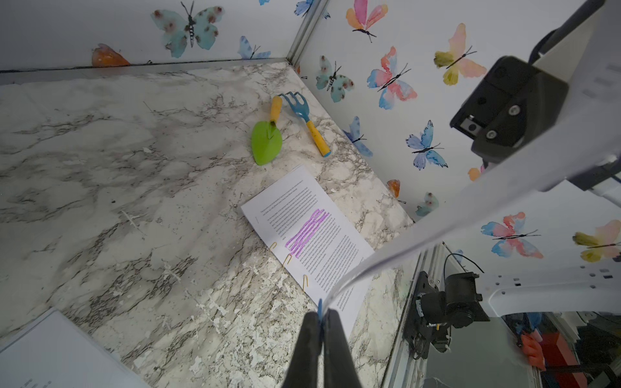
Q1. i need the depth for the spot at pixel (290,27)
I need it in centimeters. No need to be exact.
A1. 66 centimeters

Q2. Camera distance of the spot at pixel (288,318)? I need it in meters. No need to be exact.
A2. 0.36 meters

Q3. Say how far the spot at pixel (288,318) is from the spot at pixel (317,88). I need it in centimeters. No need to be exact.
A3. 71 centimeters

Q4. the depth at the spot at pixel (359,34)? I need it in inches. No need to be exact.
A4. 25 inches

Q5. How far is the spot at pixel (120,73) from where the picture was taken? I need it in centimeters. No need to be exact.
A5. 39 centimeters

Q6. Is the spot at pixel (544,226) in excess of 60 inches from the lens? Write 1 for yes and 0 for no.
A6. 0

